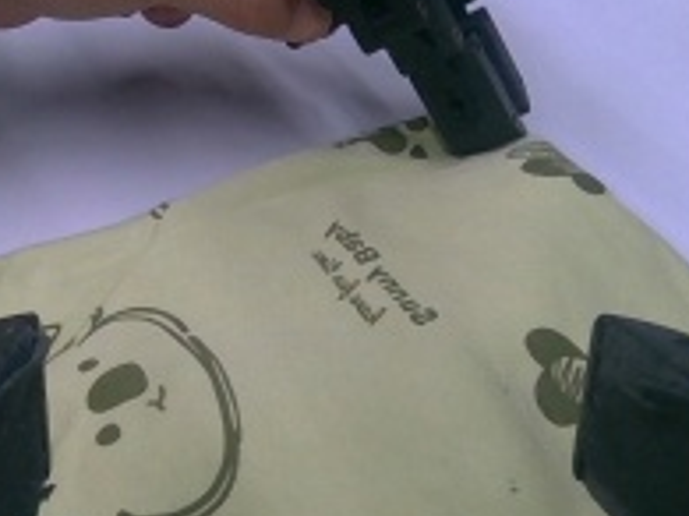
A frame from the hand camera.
Looking through the camera, the point at [464, 1] is about 10.2 inches away.
Relative to the camera, the point at [521, 252] sits at a depth of 9.4 inches.
The point at [503, 404] is at a depth of 7.9 inches.
When the point at [542, 153] and the point at [167, 485] are compared by camera distance, the farther is the point at [542, 153].
